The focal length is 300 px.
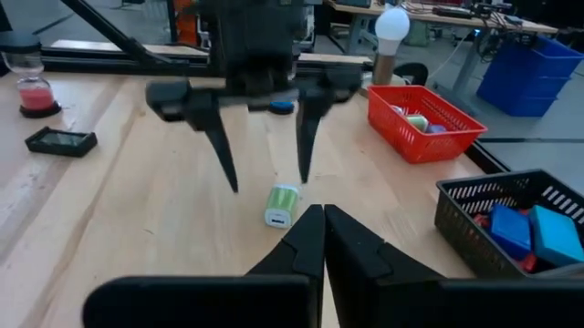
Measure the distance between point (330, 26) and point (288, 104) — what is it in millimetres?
3416

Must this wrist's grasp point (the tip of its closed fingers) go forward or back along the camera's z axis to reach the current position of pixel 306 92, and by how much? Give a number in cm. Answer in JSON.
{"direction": "forward", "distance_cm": 14.7}

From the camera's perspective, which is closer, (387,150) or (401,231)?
(401,231)

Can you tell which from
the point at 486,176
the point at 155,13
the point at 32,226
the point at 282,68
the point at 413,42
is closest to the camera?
the point at 282,68

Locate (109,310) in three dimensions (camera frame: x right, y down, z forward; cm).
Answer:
(-2.3, 1.8, 3.6)

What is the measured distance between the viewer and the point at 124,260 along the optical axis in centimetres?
25.0

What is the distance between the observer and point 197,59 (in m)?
0.591

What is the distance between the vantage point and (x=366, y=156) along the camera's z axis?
0.421 m

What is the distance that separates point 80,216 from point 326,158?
0.930ft

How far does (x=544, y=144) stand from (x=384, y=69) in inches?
100.66

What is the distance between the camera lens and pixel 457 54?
148.83 inches

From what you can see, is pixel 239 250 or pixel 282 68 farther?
pixel 239 250

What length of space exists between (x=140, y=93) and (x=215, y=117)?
1.083 feet

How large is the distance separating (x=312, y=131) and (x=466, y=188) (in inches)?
7.24

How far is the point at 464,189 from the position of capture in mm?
313

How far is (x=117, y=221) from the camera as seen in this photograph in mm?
281

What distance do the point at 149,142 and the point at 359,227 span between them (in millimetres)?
372

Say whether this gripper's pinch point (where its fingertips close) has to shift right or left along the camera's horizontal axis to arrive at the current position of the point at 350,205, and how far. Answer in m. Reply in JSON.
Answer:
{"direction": "right", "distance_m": 0.055}

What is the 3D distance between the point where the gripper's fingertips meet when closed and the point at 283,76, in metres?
0.171

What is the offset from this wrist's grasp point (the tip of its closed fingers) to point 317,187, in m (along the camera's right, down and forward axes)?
(0.018, 0.007, 0.246)

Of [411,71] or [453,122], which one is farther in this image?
[411,71]

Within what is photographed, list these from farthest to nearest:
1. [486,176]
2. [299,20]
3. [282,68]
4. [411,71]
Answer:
[411,71]
[486,176]
[282,68]
[299,20]

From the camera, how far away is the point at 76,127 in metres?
0.397

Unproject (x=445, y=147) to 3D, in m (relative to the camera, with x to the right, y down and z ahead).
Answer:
(0.211, -0.026, 0.407)

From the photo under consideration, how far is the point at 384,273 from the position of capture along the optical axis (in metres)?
0.059

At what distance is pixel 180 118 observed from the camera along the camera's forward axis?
287mm

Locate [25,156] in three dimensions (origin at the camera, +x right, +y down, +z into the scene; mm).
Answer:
(-311, -11, 340)
